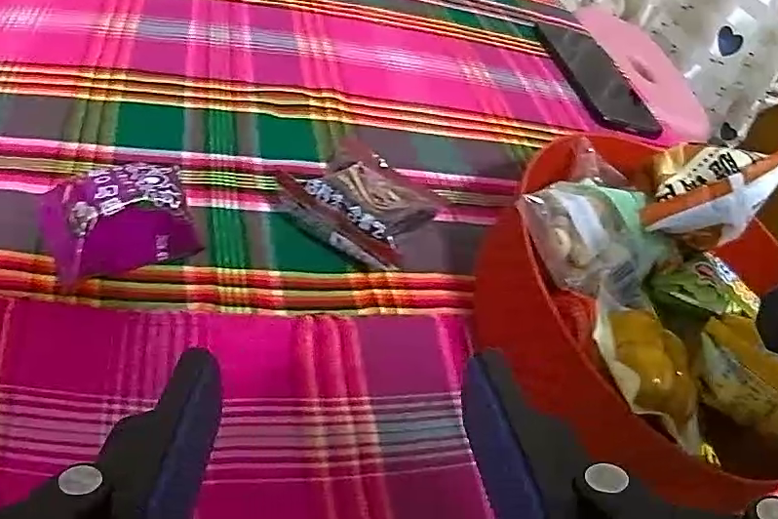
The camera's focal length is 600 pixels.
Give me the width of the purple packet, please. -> 43 mm
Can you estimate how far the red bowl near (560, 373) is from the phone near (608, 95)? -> 350 mm
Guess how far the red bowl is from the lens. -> 209 mm
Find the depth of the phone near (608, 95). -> 479 mm
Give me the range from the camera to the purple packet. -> 222 mm
